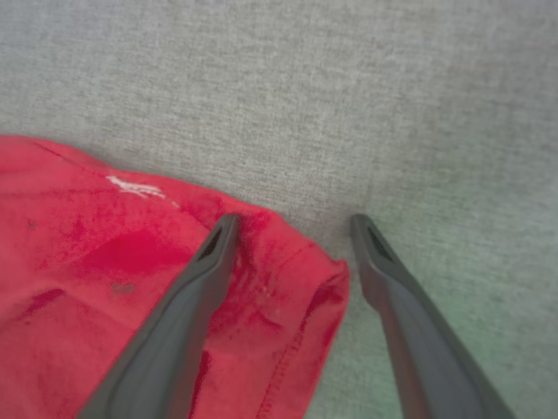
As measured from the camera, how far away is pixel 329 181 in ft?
0.316

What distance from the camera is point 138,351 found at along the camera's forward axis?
0.198 feet

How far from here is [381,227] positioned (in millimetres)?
93

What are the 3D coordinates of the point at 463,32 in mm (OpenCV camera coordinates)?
(59, -56, 85)

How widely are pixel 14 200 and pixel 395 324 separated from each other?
0.520 feet

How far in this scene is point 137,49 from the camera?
0.371ft

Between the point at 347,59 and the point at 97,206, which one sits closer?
the point at 347,59

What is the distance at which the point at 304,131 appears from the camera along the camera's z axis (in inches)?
3.84

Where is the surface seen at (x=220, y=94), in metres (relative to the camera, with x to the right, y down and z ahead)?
(-0.022, -0.043, 0.105)

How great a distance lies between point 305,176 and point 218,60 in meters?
0.054

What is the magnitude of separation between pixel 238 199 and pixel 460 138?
0.251ft

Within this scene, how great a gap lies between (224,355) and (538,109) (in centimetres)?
13.3

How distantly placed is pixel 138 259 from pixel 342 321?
81 mm

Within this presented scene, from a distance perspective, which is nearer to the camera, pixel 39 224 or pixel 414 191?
pixel 414 191

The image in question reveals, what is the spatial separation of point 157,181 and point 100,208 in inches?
1.06

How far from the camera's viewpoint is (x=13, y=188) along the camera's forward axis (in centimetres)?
12.4

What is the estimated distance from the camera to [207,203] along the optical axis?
0.106 meters

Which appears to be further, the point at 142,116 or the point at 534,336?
the point at 142,116

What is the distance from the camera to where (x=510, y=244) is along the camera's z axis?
0.276 ft

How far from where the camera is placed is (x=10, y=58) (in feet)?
0.430

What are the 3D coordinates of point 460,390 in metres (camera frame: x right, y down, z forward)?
(0.035, 0.035, 0.053)
